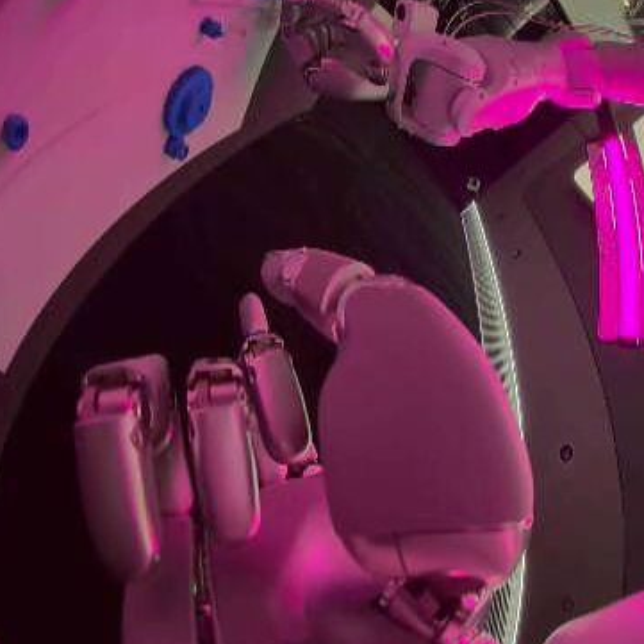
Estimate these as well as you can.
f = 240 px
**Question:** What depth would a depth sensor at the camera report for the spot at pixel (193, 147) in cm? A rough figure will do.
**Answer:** about 25cm

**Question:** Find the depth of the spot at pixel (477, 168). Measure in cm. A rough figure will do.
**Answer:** about 220cm

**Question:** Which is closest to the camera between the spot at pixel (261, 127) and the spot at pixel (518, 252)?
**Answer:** the spot at pixel (261, 127)

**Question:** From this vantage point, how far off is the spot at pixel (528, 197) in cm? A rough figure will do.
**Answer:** about 163cm

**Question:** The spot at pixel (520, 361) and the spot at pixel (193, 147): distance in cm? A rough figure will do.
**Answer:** about 177cm

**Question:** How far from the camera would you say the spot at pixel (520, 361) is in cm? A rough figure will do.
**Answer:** about 122cm

